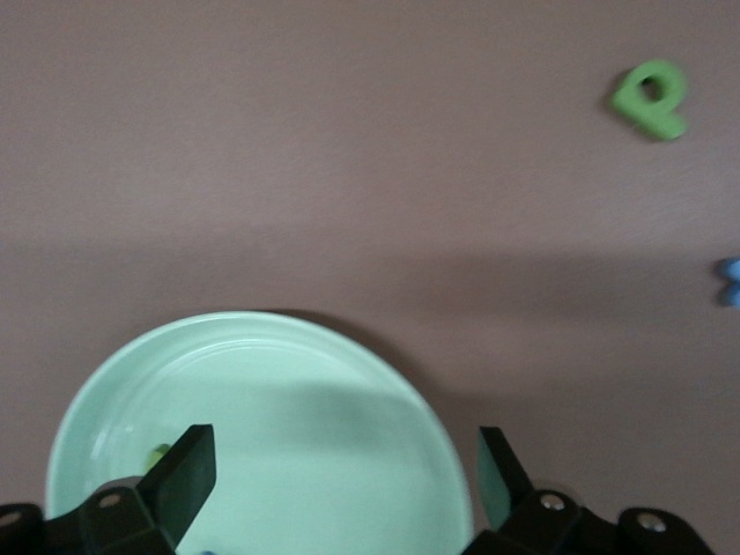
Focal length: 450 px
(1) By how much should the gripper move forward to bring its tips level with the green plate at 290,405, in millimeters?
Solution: Close to 56 mm.
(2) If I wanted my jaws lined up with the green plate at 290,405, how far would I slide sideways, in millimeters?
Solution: Best guess: 31 mm left.
